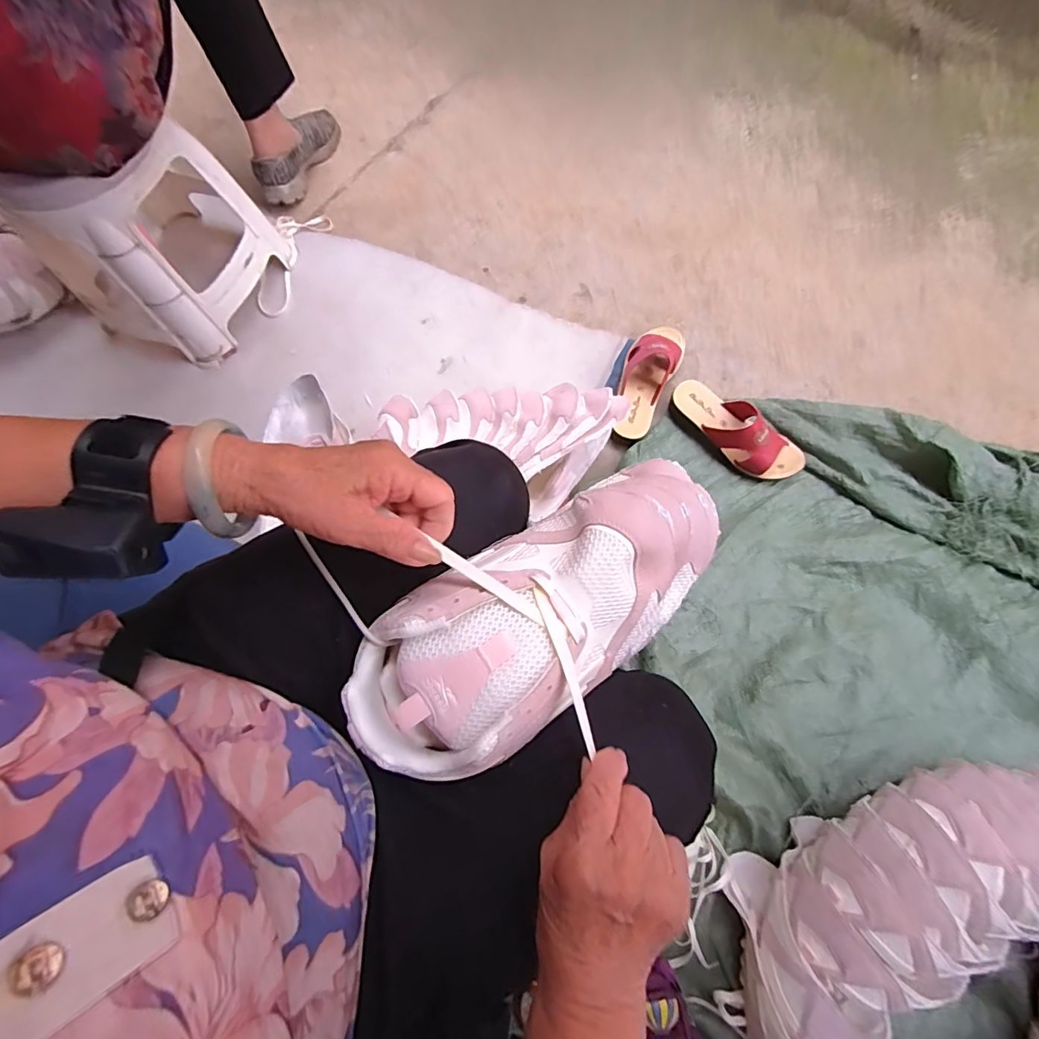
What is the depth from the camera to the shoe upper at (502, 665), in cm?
34.2
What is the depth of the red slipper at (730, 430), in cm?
78.9
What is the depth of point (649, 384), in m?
0.798
